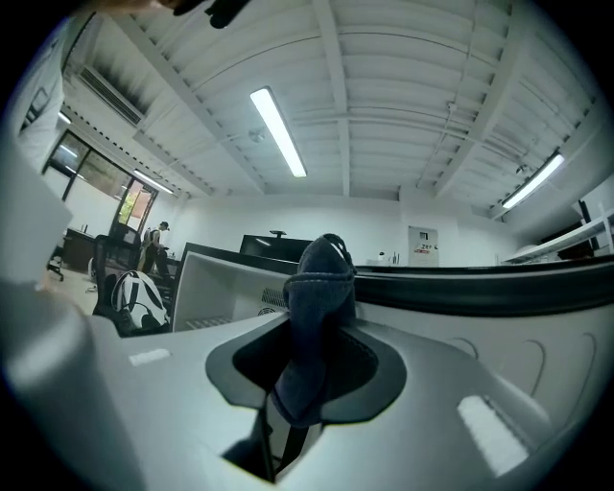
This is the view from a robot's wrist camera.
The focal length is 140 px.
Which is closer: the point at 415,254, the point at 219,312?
The point at 219,312.
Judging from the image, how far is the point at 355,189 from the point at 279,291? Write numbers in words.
Two hundred fifty-five centimetres.
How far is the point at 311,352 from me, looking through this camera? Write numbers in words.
Nine centimetres.
